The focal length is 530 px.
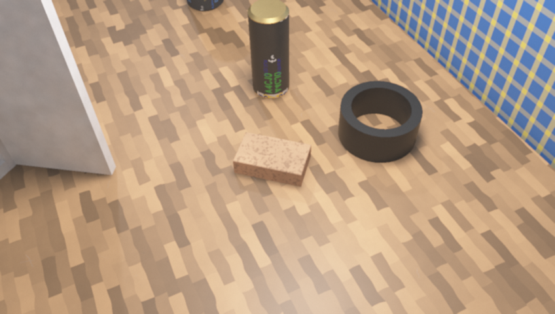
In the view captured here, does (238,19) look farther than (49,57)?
Yes

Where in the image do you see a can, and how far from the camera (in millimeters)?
[269,48], 680 millimeters

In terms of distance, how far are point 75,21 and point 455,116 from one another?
2.072 ft

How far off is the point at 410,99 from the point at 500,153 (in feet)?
0.44

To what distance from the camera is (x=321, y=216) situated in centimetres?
61.7

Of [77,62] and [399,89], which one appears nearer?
[399,89]

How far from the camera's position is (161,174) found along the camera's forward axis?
0.66m

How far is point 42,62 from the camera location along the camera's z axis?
0.53 meters

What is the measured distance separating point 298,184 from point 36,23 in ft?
1.09

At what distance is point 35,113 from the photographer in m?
0.59

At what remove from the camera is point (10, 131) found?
626 mm

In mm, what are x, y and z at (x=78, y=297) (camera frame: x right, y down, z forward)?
(-209, 149, 555)

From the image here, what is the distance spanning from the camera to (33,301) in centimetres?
55.3

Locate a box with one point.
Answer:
(272, 159)

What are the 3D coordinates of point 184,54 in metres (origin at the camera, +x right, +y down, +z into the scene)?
(-0.146, -0.160, 0.823)

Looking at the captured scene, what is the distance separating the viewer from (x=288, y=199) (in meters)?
0.63

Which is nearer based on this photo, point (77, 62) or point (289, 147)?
point (289, 147)

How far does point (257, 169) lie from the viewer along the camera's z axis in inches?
25.37

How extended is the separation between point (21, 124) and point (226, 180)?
0.814 ft
